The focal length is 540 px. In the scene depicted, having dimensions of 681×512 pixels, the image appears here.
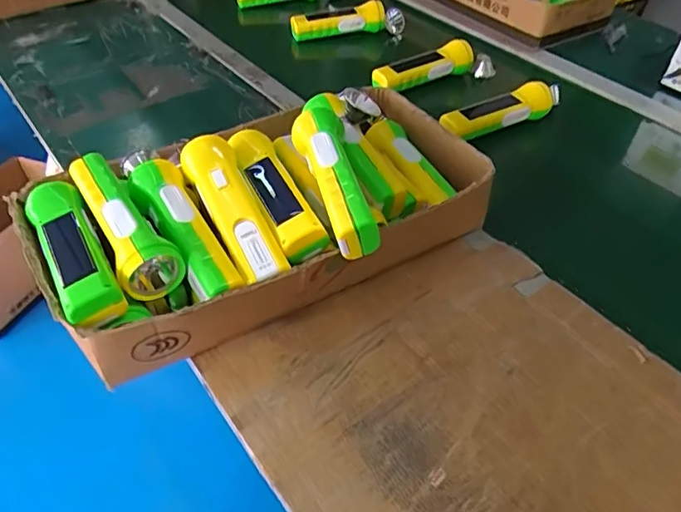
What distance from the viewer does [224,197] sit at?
0.494 meters

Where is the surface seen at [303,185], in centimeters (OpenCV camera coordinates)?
(-3.7, -7.0, 54.0)

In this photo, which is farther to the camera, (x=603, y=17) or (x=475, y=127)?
(x=603, y=17)

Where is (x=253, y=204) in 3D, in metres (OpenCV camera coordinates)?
(-0.079, -0.047, 0.491)

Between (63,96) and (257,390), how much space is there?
597mm

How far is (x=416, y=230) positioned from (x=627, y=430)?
0.246 m

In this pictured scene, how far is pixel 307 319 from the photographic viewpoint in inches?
19.86

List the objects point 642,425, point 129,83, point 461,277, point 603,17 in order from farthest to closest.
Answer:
point 603,17, point 129,83, point 461,277, point 642,425

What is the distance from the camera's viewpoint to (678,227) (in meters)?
0.931

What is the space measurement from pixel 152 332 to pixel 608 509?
366 mm

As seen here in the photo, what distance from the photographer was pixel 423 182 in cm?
60.5

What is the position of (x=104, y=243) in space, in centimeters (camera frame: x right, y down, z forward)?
(-20.0, -1.0, 45.6)

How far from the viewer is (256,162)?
1.757ft

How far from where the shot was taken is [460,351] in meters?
0.482

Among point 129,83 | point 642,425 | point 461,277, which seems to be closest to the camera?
point 642,425

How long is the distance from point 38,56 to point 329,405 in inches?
30.31

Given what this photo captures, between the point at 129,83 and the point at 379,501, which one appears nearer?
the point at 379,501

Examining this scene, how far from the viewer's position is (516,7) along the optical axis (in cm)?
93.3

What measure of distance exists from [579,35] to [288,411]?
2.922 feet

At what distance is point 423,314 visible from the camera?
510mm

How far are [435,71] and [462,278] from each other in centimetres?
42.8

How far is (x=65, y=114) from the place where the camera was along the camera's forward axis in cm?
76.4

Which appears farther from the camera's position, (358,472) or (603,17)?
(603,17)
